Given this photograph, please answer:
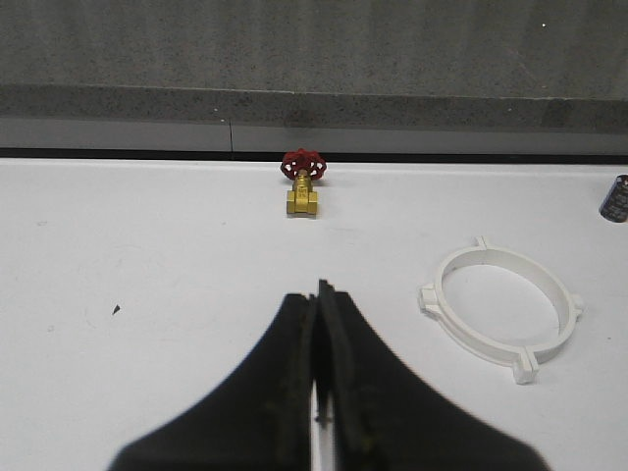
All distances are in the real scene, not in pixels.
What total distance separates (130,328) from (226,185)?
8.16 inches

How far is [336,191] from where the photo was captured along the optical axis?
0.563 m

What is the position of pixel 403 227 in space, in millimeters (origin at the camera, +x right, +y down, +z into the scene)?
(96, 15, 521)

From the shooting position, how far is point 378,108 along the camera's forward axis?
0.555m

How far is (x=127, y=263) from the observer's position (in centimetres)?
46.3

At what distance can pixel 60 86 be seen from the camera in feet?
1.736

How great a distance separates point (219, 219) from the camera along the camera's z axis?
0.517 metres

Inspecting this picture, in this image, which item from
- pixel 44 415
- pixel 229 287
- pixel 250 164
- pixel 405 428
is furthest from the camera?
pixel 250 164

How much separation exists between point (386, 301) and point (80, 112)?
401 millimetres

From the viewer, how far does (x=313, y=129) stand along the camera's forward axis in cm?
58.4

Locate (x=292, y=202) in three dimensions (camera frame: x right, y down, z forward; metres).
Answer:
(-0.024, -0.012, 0.518)

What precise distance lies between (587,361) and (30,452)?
1.402 feet

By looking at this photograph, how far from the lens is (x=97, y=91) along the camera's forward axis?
534 millimetres

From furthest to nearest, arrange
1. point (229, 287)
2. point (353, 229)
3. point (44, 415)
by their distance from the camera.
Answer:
point (353, 229), point (229, 287), point (44, 415)

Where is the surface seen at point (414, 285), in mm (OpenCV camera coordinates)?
(95, 68, 459)

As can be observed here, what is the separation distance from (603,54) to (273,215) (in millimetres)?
459

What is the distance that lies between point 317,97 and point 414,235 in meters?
0.188

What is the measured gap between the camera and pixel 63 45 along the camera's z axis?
0.550 metres

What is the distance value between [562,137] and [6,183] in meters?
0.664

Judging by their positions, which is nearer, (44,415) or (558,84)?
(44,415)

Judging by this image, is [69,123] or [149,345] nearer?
[149,345]

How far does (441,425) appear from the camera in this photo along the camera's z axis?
0.066m

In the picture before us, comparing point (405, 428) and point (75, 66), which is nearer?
point (405, 428)
